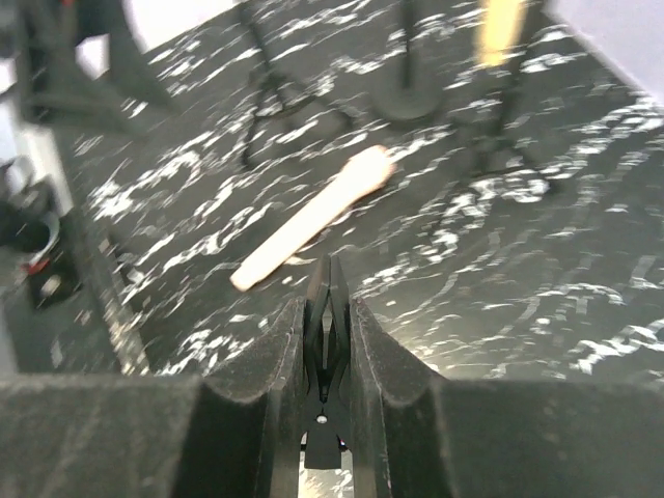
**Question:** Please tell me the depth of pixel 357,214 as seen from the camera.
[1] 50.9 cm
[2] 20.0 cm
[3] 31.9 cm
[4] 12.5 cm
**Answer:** [1]

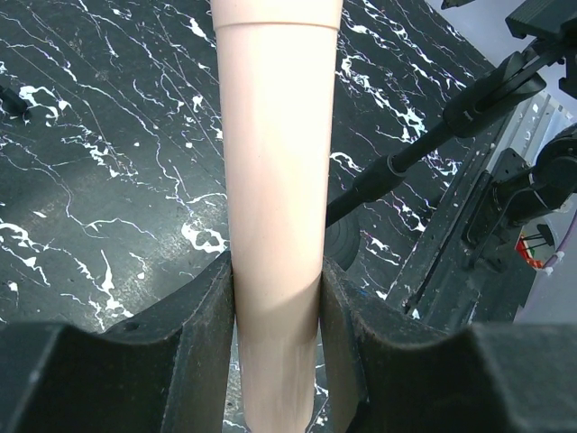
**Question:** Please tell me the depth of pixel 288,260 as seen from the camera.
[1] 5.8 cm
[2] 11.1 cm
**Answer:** [2]

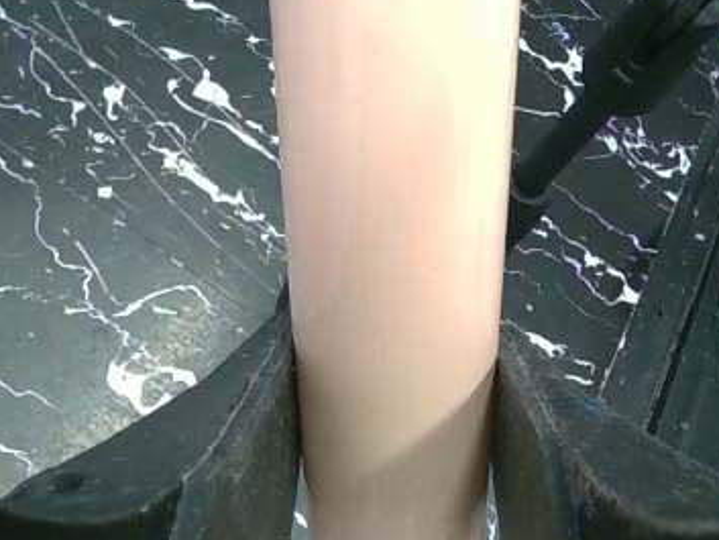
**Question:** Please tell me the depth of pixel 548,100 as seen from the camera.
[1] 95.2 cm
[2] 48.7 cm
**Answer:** [2]

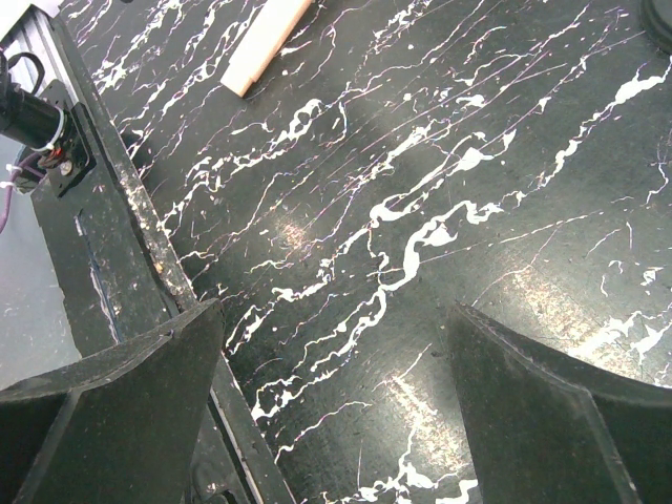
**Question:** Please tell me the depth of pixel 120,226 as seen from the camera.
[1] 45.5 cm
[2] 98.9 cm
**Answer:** [1]

